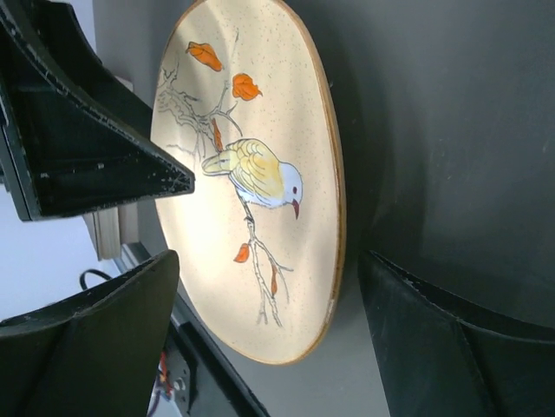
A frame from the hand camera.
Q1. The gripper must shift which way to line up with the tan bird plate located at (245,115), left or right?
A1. Left

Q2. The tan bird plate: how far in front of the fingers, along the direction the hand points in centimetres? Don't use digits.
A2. Eight centimetres

